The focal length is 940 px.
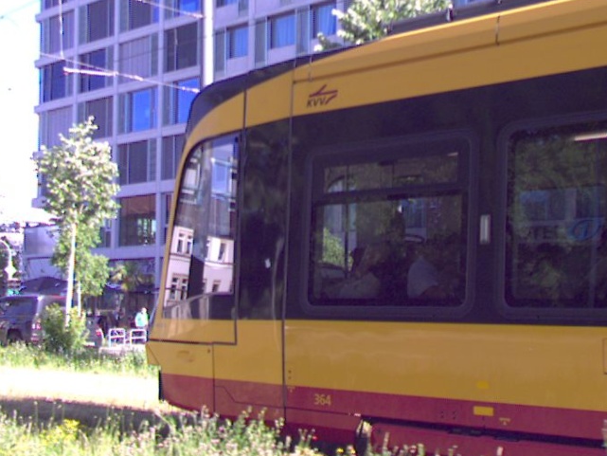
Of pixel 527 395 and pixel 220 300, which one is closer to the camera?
pixel 527 395

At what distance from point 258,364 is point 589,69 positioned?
3.38 meters

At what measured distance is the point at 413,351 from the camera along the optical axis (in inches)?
262

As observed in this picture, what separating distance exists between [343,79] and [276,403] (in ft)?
8.24

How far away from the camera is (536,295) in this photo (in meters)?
6.17

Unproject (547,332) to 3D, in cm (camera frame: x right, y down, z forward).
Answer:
(155, 65, 600)

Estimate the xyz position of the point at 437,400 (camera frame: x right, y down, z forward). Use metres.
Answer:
(0.93, 1.16, 6.50)

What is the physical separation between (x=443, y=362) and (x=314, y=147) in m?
1.97

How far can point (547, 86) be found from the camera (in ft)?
20.3

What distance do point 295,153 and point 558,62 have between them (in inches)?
87.6

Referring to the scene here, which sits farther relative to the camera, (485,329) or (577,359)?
(485,329)

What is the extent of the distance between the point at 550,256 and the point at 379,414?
5.38 ft

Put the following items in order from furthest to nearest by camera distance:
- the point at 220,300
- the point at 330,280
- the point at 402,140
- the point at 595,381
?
the point at 220,300 > the point at 330,280 > the point at 402,140 > the point at 595,381

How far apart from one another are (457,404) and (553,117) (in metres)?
1.95

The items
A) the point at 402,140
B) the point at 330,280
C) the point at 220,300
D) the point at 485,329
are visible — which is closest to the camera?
the point at 485,329

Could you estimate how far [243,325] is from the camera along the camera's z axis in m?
7.70

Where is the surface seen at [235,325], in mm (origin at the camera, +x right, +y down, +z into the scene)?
(-561, 790, 7763)

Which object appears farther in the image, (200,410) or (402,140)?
(200,410)

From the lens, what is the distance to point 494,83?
6.40m

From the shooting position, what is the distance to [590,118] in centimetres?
608

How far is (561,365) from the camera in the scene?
594 cm

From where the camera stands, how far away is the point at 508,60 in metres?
6.42

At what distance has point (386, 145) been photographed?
698 centimetres
